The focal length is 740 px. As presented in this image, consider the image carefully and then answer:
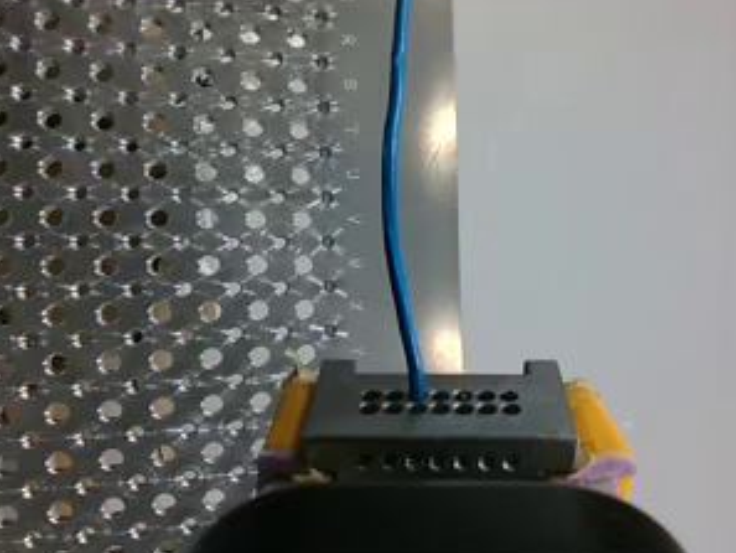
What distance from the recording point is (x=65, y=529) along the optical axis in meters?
0.312

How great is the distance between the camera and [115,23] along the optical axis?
32.4cm

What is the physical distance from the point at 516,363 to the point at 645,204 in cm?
10.6

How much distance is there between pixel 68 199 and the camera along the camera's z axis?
1.043ft

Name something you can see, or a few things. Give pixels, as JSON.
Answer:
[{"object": "blue cable", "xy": [385, 182]}]

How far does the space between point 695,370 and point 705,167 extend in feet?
0.347

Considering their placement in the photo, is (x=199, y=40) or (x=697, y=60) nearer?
(x=199, y=40)

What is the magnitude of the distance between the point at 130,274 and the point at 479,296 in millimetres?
155

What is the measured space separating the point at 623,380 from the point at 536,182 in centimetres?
10.9

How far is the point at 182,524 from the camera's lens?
31.9cm

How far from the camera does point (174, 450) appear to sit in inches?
12.61

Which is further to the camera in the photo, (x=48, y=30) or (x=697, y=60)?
(x=697, y=60)

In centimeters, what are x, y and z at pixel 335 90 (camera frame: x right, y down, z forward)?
(-1.4, -8.3, 33.9)

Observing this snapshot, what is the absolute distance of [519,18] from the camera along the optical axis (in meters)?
0.361

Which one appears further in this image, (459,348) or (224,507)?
(459,348)

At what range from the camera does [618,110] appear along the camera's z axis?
1.210ft

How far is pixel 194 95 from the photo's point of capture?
0.328 metres

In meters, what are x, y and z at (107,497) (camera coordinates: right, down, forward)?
(-0.106, 0.090, 0.315)
